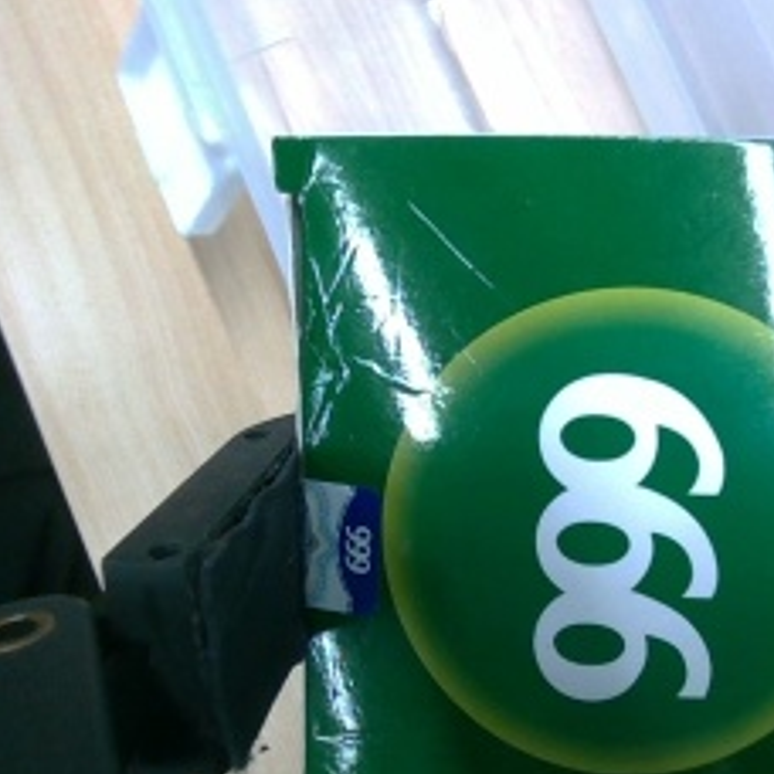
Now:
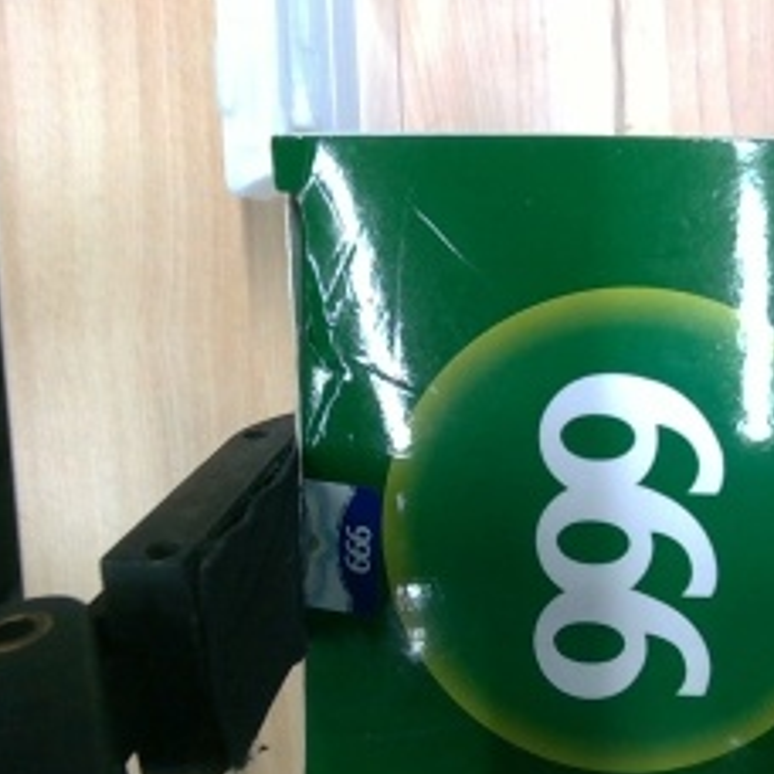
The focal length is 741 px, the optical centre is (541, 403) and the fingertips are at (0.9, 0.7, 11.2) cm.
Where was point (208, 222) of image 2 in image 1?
[167, 265]
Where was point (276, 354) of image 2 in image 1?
[271, 363]
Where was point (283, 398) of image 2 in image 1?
[283, 400]
